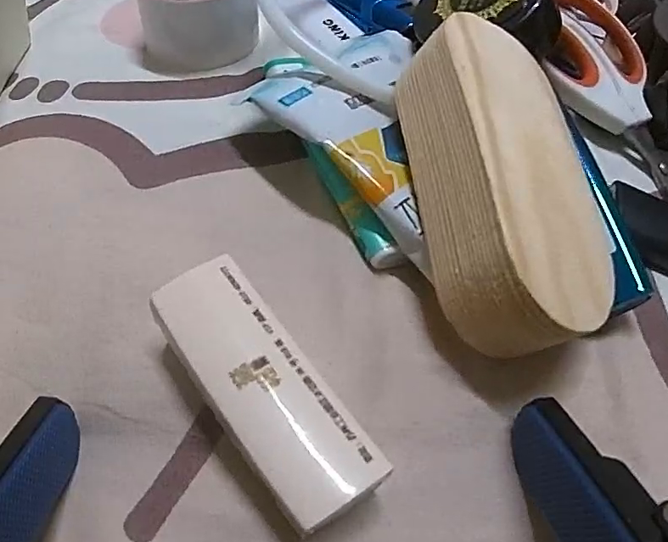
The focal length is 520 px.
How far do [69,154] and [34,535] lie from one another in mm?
107

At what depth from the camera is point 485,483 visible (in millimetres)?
99

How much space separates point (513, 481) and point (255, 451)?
0.056m

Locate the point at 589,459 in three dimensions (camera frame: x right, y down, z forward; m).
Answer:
(0.047, 0.034, 0.083)

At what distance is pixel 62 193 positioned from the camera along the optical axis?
0.425 feet

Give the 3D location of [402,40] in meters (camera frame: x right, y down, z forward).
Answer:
(0.024, -0.076, 0.160)

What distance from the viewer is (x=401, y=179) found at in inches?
4.90

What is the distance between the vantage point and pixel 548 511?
3.48 inches

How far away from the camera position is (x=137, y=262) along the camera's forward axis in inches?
4.74

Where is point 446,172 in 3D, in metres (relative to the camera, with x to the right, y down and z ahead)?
(0.025, -0.021, 0.110)

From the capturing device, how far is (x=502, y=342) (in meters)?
0.106

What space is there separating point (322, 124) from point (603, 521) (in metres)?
0.106

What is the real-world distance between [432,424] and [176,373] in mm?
55

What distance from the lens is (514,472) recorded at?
0.101 meters

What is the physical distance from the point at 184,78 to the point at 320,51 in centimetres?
5.6

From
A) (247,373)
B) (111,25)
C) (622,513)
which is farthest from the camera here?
(111,25)

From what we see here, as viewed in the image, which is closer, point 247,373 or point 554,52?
point 247,373

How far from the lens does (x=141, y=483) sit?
3.61 inches

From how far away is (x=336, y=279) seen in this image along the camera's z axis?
0.124 meters

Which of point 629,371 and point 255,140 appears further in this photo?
point 255,140

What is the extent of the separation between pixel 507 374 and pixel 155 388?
7.8 centimetres

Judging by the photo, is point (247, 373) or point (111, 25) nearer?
point (247, 373)

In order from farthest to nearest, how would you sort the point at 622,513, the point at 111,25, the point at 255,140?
1. the point at 111,25
2. the point at 255,140
3. the point at 622,513
